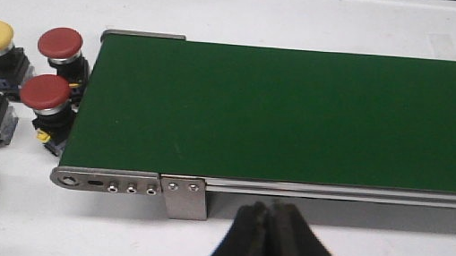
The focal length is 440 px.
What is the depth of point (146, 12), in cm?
54.4
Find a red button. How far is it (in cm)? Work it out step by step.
Position in the image: (60, 43)
Opposite edges: (38, 43), (81, 43)
Apparent span = 81 - 38 = 43 px
Real span ≈ 3.8 cm
Distance = focal length · real span / apparent span = 440 · 3.8 / 43 = 38.9 cm
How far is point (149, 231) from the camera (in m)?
0.378
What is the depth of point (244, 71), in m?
0.404
